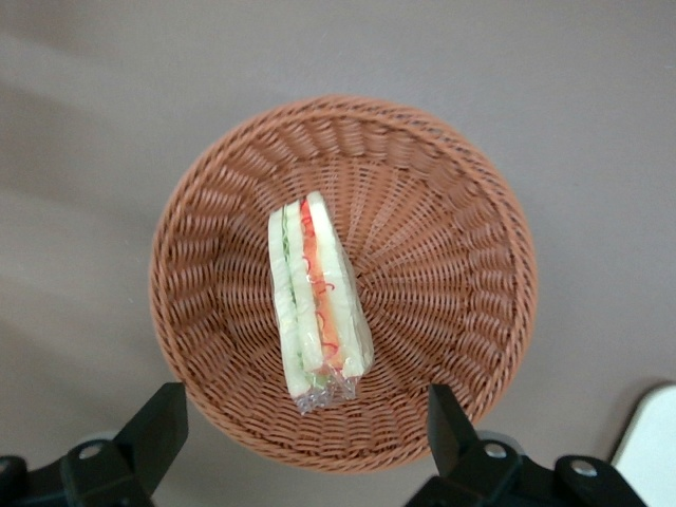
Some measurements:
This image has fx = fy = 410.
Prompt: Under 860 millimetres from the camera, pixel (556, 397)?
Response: yes

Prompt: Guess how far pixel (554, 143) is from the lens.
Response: 33.9 centimetres

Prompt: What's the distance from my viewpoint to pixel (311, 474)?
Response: 39.7 centimetres

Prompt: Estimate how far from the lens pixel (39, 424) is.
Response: 39.6 centimetres

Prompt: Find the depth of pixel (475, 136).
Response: 34.0 centimetres

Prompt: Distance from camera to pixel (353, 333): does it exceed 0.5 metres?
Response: no

